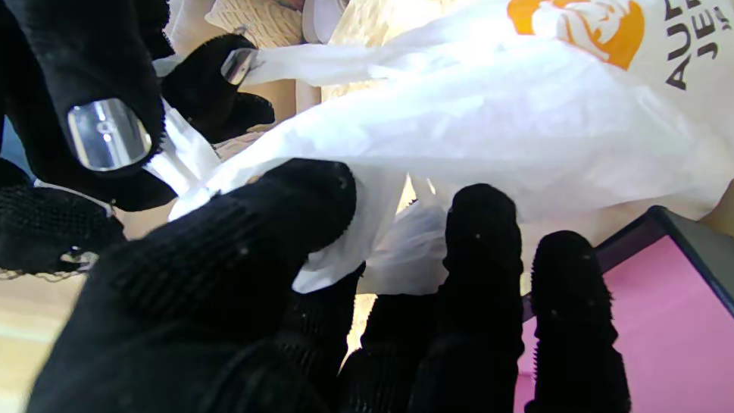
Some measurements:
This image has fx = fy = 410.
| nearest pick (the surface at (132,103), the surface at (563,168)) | the surface at (132,103) |
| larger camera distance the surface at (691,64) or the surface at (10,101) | the surface at (691,64) |
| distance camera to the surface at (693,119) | 14.4 cm |
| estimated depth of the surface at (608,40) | 13.0 cm |
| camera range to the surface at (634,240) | 15.0 cm |
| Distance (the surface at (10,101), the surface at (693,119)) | 21.2 cm |
